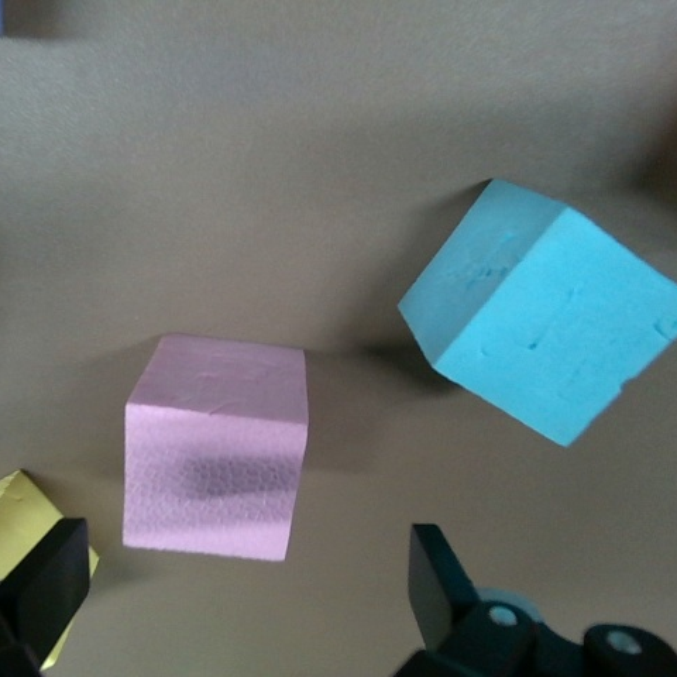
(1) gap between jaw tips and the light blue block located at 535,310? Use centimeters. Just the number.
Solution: 11.3
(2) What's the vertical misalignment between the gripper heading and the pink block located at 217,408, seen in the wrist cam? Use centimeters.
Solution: up: 4.0
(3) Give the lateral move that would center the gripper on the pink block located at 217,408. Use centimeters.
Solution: left: 1.1
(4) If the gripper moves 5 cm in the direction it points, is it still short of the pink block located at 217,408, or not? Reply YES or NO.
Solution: NO
